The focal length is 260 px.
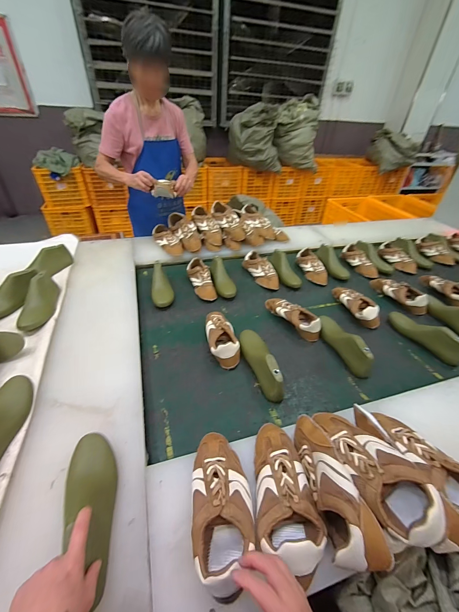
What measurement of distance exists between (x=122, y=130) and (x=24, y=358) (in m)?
1.07

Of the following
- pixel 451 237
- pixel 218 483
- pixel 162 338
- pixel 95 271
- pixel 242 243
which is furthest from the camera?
pixel 451 237

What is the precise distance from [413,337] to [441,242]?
2.838 feet

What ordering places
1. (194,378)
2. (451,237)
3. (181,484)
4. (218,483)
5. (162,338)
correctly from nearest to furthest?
(218,483)
(181,484)
(194,378)
(162,338)
(451,237)

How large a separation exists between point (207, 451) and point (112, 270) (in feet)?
2.71

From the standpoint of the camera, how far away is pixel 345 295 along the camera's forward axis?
1.01m

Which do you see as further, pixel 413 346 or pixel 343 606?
pixel 413 346

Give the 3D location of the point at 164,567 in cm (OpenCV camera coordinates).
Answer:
(-10.0, 40.5, 40.4)

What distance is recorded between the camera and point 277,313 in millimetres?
920

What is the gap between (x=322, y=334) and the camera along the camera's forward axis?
2.790 feet

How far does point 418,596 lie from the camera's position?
46.3 centimetres

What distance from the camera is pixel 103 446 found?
507 mm

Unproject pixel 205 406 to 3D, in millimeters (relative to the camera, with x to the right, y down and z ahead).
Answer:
(-60, 254, 661)

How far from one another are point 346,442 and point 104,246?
119.6cm

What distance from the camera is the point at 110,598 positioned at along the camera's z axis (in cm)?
37.4

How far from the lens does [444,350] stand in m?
0.83

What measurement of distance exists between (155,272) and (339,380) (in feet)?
2.44

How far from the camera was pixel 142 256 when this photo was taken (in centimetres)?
116.8

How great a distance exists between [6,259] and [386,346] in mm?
1579

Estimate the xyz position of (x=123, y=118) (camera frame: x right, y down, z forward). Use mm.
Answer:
(-479, -844, 1178)

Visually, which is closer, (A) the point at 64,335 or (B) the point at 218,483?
(B) the point at 218,483

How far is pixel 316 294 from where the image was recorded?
1073 millimetres
